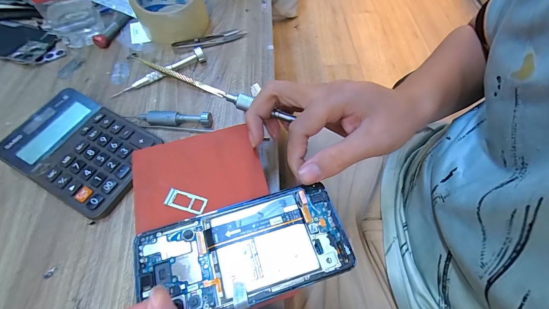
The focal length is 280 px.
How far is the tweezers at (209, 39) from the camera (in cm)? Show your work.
Edges: (174, 48), (246, 32)
Physical size across the line of sight: about 10.5 cm
Size in pixels = sqrt((246 - 174)^2 + (48 - 32)^2) = 74 px
Distance from the camera = focal length * physical size / size in pixels = 280 * 10.5 / 74 = 39.7 cm
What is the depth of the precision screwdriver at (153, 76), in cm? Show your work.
Edges: (111, 95), (205, 58)
Physical size across the line of sight: about 13.2 cm
Size in pixels = sqrt((205 - 111)^2 + (95 - 58)^2) = 101 px
Distance from the camera = focal length * physical size / size in pixels = 280 * 13.2 / 101 = 36.6 cm
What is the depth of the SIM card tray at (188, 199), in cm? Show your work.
Edges: (166, 196), (205, 207)
Physical size across the line of sight: about 3.5 cm
Size in pixels = sqrt((205 - 166)^2 + (207 - 196)^2) = 41 px
Distance from the camera = focal length * physical size / size in pixels = 280 * 3.5 / 41 = 23.9 cm
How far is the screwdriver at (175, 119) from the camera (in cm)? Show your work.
Edges: (138, 117), (212, 120)
Physical size across the line of sight: about 8.7 cm
Size in pixels = sqrt((212 - 138)^2 + (120 - 117)^2) = 74 px
Distance from the camera = focal length * physical size / size in pixels = 280 * 8.7 / 74 = 32.9 cm
